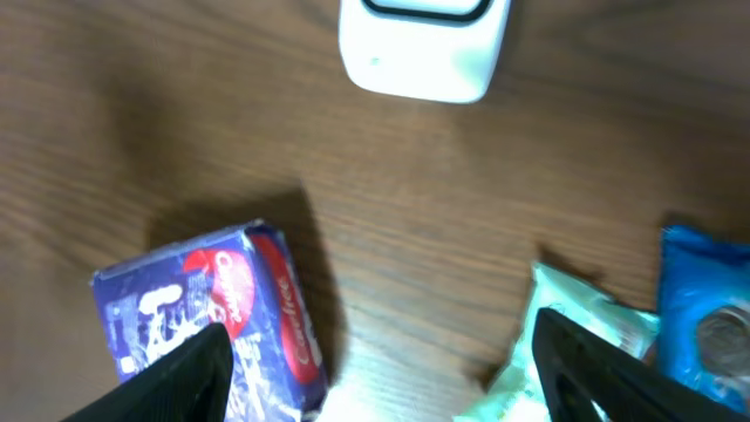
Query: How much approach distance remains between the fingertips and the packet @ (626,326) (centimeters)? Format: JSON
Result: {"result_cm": 10.3}
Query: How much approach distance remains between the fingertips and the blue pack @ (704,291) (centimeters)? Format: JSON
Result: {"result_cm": 10.3}
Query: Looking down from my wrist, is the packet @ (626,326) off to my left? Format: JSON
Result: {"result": false}
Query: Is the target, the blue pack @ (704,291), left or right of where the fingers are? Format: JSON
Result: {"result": "right"}
